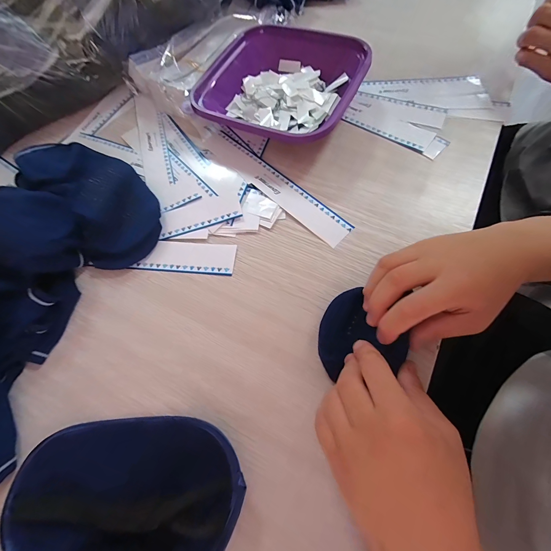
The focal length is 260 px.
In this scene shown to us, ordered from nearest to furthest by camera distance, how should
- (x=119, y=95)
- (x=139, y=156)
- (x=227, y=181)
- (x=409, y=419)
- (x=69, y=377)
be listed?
(x=409, y=419), (x=69, y=377), (x=227, y=181), (x=139, y=156), (x=119, y=95)

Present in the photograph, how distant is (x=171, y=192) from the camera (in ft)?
1.020

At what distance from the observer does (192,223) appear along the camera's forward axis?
0.957 ft

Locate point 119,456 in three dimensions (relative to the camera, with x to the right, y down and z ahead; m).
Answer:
(-0.120, 0.139, 0.202)

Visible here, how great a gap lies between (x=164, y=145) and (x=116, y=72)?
14.2 cm

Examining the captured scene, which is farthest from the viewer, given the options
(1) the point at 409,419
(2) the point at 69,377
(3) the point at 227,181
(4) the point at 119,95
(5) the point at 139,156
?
(4) the point at 119,95

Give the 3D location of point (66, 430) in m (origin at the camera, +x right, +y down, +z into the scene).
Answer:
(-0.175, 0.130, 0.220)

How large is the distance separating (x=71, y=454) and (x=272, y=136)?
13.43 inches

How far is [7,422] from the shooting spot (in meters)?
0.231

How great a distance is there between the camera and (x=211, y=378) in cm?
23.1

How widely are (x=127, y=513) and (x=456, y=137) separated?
0.473m

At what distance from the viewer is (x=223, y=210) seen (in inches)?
11.49

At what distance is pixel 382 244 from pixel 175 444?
0.255m

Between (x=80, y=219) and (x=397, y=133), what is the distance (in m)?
0.366

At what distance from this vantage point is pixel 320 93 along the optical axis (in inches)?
13.50

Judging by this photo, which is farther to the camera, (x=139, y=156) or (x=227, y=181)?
(x=139, y=156)

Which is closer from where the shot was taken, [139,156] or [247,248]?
[247,248]

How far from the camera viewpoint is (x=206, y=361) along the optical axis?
23.7 cm

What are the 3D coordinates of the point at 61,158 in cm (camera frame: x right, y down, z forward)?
(-25.6, -14.0, 31.5)

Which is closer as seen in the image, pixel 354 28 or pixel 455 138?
pixel 455 138

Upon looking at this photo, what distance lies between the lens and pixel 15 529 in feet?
0.634

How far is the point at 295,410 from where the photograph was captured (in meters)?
0.218

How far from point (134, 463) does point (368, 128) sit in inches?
16.34
